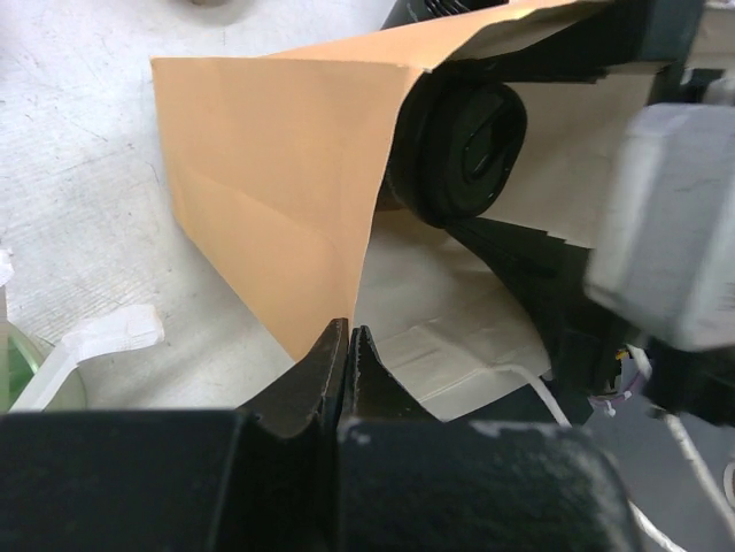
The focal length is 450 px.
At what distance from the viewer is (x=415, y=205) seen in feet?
0.78

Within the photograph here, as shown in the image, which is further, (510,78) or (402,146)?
(402,146)

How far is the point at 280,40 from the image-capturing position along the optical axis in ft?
1.38

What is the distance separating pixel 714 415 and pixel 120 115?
389 mm

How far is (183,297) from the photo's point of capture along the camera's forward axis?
335mm

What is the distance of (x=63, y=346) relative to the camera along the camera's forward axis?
0.13m

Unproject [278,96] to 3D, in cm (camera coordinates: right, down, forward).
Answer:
(-3.0, -6.3, 15.3)

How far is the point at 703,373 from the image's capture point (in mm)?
82

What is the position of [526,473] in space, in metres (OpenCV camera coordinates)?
(0.011, 0.013, 0.031)

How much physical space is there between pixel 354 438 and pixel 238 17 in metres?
0.46

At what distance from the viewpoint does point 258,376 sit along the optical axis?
34.9cm

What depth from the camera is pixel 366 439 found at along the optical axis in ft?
0.11

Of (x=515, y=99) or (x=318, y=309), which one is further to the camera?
(x=515, y=99)

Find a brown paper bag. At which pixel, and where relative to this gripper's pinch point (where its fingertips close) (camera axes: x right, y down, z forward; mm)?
(277,173), offset (-27, -57, 17)

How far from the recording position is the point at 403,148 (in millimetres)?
219

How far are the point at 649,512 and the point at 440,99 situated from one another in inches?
22.24

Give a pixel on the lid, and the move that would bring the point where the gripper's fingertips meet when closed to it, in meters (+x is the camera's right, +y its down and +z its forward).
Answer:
(465,151), offset (0.055, -0.082, 0.075)

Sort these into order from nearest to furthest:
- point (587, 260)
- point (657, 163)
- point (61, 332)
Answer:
1. point (657, 163)
2. point (587, 260)
3. point (61, 332)

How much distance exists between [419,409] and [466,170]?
17.8 cm
